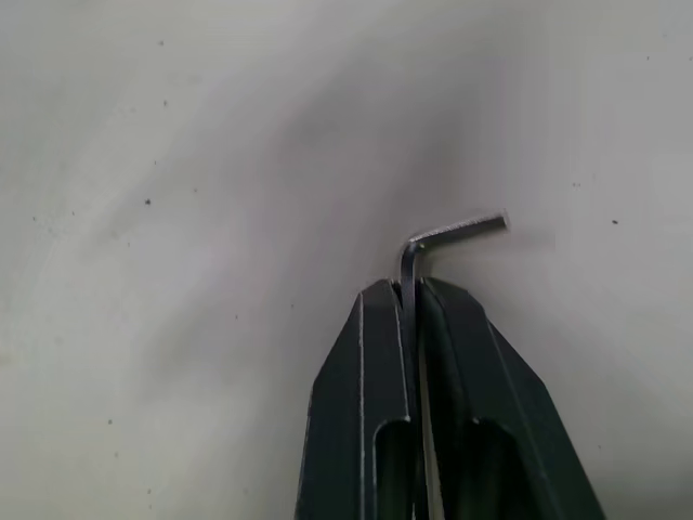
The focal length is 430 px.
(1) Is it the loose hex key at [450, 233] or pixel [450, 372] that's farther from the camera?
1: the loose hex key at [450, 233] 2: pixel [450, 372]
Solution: 1
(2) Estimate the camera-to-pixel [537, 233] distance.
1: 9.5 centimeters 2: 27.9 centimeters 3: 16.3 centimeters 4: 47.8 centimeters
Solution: 1
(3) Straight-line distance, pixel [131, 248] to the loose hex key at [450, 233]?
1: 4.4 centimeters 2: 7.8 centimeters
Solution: 2
